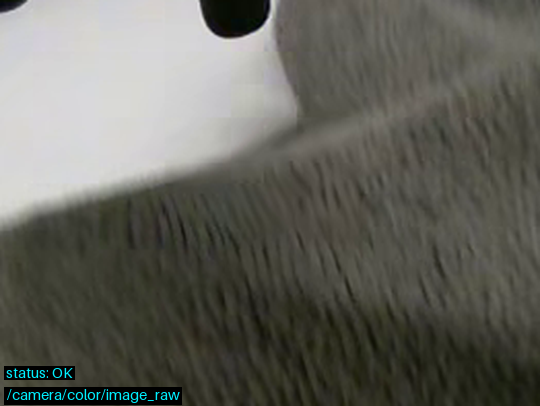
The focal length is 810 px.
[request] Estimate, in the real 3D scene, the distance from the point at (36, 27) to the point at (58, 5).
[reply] Approx. 4 cm
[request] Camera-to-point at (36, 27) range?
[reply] Approx. 51 cm
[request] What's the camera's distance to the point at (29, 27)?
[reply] Approx. 52 cm
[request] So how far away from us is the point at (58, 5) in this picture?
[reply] Approx. 55 cm
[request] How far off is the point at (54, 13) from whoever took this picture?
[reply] Approx. 53 cm
